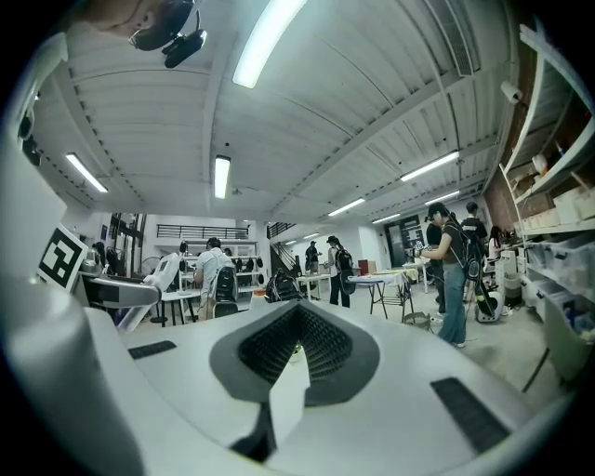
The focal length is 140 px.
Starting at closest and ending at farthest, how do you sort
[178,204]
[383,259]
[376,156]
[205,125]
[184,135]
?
[205,125] → [184,135] → [376,156] → [178,204] → [383,259]

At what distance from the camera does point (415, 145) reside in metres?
1.86

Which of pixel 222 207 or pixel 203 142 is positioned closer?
pixel 203 142

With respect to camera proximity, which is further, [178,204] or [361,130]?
[178,204]

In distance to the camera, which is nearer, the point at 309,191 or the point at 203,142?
the point at 203,142

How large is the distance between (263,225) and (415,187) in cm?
481.6

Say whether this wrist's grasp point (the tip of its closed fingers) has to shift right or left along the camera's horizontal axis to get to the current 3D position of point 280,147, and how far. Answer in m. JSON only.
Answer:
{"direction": "left", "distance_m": 0.298}

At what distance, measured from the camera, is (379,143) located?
1.94m

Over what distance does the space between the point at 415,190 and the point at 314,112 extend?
3913 mm

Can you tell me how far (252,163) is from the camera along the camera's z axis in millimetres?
2260

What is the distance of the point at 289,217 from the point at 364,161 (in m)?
3.02

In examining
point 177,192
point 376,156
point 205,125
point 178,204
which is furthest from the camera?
point 178,204

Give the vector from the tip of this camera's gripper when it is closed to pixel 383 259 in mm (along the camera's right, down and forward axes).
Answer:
(3081, 904, 4585)

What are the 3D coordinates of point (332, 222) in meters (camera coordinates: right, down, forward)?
(1.221, -0.423, 5.198)

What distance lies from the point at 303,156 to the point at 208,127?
1.52 metres

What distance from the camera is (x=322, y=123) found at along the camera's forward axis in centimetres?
159.2

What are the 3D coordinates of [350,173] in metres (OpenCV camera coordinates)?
(1.106, -1.312, 2.814)

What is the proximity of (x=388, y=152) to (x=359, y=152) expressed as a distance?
1.912ft

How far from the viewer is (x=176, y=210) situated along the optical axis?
10.969 feet

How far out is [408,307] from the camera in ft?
7.02

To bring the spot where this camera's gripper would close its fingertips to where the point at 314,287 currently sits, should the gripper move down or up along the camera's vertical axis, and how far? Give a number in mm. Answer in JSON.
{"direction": "down", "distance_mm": 1616}

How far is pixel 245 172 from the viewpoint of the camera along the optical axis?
97.93 inches

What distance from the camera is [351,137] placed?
1.83m

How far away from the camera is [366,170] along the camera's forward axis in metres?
2.72

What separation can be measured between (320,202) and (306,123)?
8.323ft

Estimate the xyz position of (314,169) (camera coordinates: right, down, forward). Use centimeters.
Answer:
(29.3, -127.1, 263.1)

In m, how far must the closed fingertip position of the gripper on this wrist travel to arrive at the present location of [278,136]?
2.21
